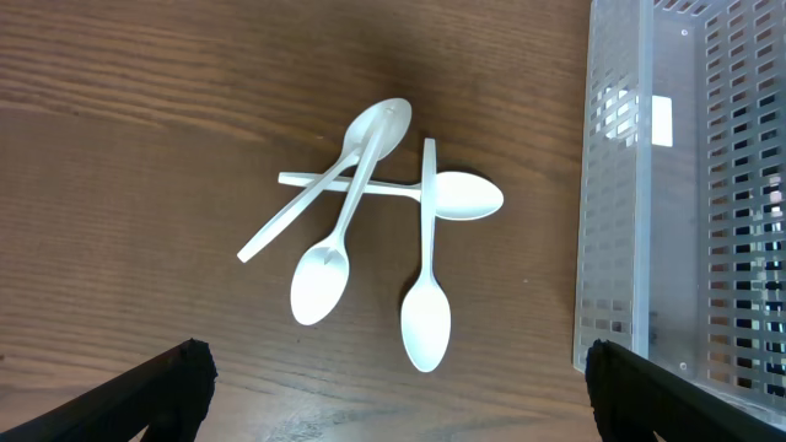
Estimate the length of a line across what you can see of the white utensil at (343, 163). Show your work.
Physical size: about 16.7 cm
Endpoints: (247, 261), (405, 102)
Apparent size = sqrt((405 - 247)^2 + (261 - 102)^2) = 224 px
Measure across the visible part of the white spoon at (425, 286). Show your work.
Physical size: about 16.8 cm
Endpoints: (425, 141), (425, 371)
Apparent size = 371 - 141 = 230 px
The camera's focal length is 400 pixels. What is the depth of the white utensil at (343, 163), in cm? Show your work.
Distance = focal length * physical size / apparent size = 400 * 16.7 / 224 = 29.8 cm
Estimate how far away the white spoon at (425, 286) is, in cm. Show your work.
Distance = focal length * physical size / apparent size = 400 * 16.8 / 230 = 29.2 cm
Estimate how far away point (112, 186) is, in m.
0.29
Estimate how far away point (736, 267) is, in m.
0.29
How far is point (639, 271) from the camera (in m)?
0.23
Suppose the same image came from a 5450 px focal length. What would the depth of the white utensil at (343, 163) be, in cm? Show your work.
Distance = focal length * physical size / apparent size = 5450 * 16.7 / 224 = 406.3 cm
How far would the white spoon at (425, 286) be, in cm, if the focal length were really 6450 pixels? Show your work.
Distance = focal length * physical size / apparent size = 6450 * 16.8 / 230 = 471.1 cm
